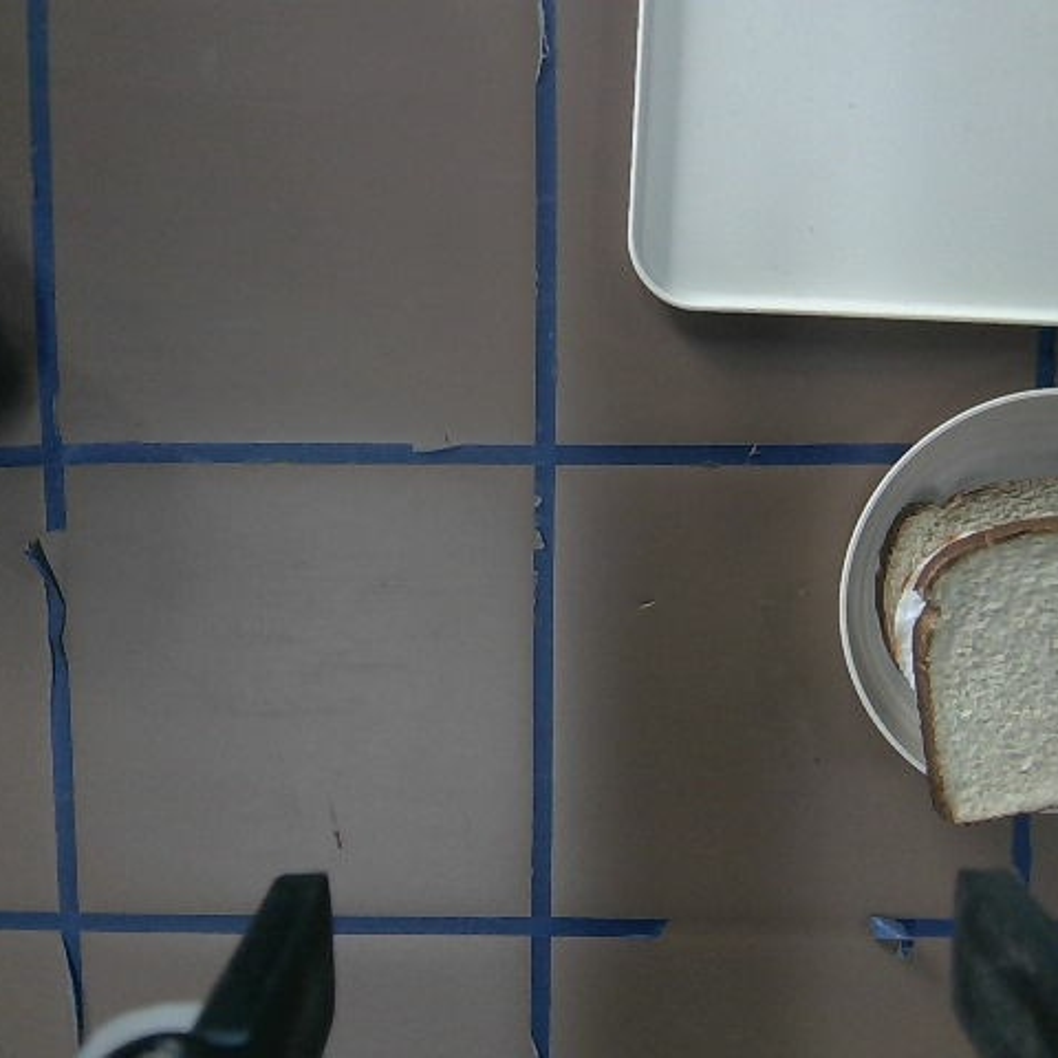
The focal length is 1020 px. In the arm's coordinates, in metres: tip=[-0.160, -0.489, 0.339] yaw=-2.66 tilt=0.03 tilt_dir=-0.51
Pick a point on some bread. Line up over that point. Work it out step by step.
Bread: pixel (1045, 706)
Going straight down, the gripper lands at: (591, 591)
Error right in the image: about 0.204 m
Error up in the image: about -0.047 m
Image right, in the arm's axes = (cos(yaw), sin(yaw)) = (cos(-2.66), sin(-2.66)) = (-0.886, -0.463)
Image up, in the arm's axes = (-sin(yaw), cos(yaw)) = (0.463, -0.886)
Move = error right * image right + error up * image up = 0.204 * (-0.886, -0.463) + (-0.047) * (0.463, -0.886) = (-0.203, -0.053) m
Target = tip + move = (-0.160, -0.489) + (-0.203, -0.053) = (-0.363, -0.542) m
Length of the move = sqrt((-0.203)^2 + (-0.053)^2) = 0.210 m
Lined up to begin with (within 0.02 m)? 0.210 >= 0.02, so no
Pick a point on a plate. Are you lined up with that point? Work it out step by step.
Plate: pixel (869, 618)
Going straight down, the gripper lands at: (591, 591)
Error right in the image: about 0.135 m
Error up in the image: about -0.013 m
Image right, in the arm's axes = (cos(yaw), sin(yaw)) = (cos(-2.66), sin(-2.66)) = (-0.886, -0.463)
Image up, in the arm's axes = (-sin(yaw), cos(yaw)) = (0.463, -0.886)
Move = error right * image right + error up * image up = 0.135 * (-0.886, -0.463) + (-0.013) * (0.463, -0.886) = (-0.126, -0.051) m
Target = tip + move = (-0.160, -0.489) + (-0.126, -0.051) = (-0.286, -0.540) m
Length of the move = sqrt((-0.126)^2 + (-0.051)^2) = 0.136 m
Lined up (within 0.02 m)? 0.136 >= 0.02, so no
